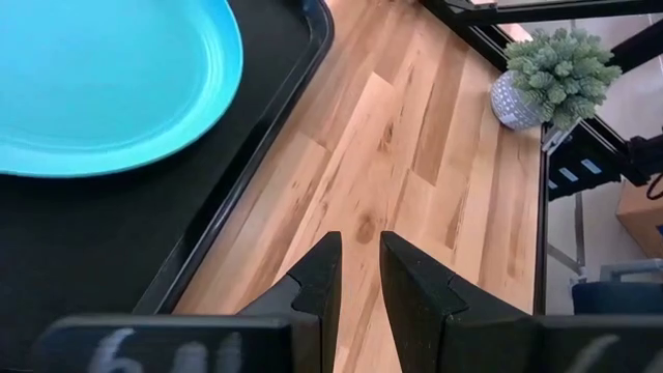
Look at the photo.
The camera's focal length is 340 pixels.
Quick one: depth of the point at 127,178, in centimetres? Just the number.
25.8
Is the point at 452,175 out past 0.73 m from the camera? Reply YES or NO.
NO.
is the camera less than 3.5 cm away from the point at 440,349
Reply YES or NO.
NO.
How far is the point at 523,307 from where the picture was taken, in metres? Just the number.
0.414
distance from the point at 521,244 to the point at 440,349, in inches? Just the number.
18.1
